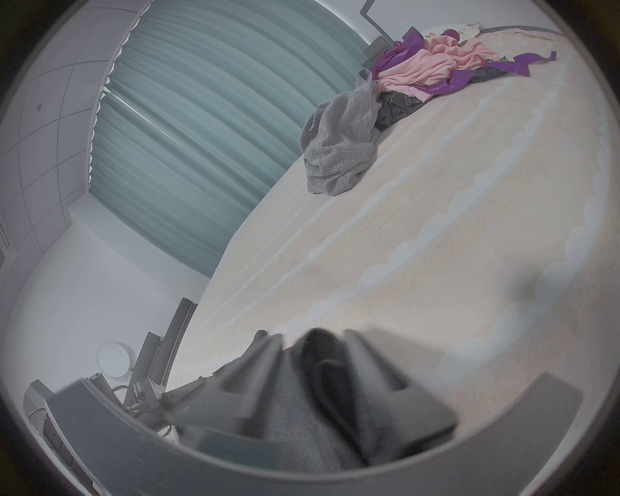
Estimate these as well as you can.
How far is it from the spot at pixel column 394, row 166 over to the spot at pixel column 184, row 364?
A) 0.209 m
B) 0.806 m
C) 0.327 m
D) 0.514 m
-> B
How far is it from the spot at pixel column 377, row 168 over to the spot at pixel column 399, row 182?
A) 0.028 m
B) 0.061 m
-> B
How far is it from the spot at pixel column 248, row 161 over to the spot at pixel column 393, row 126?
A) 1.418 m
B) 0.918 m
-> A
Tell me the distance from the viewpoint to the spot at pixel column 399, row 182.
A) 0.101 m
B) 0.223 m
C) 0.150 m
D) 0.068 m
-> C
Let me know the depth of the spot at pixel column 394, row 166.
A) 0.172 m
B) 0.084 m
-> A
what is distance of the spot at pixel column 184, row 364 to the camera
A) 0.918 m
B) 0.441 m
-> B
